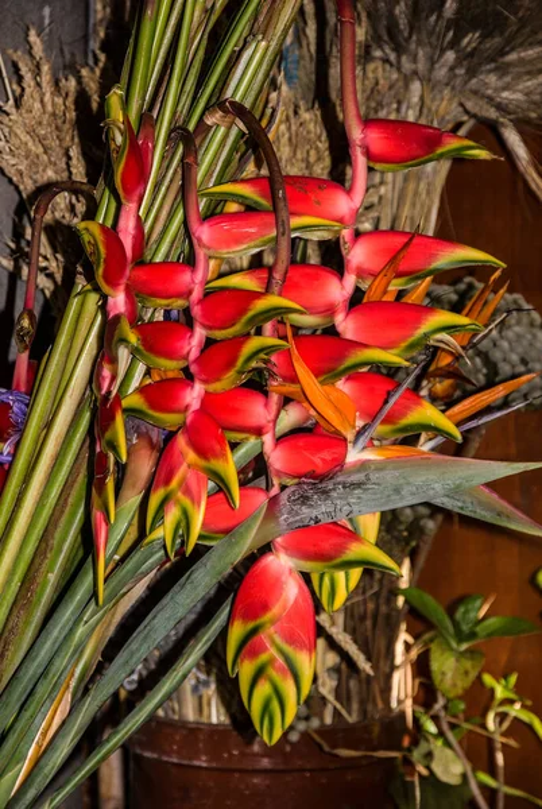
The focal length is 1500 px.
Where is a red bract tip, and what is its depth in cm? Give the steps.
Position in the image: (295, 197)
Edge pixels: (200, 192), (355, 206)
Apparent size = sqrt((355 - 200)^2 + (206 - 192)^2) = 156 px
True size ≈ 12.4 cm
Depth = focal length * true size / apparent size = 1500 * 12.4 / 156 = 119.2 cm
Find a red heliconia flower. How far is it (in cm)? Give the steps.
Position in the image: (273, 645)
Edge pixels: (273, 554), (273, 743)
Apparent size = 743 - 554 = 189 px
True size ≈ 14.9 cm
Depth = focal length * true size / apparent size = 1500 * 14.9 / 189 = 118.3 cm
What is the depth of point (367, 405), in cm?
119.2
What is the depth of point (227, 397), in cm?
119.0
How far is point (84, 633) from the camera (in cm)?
127.1
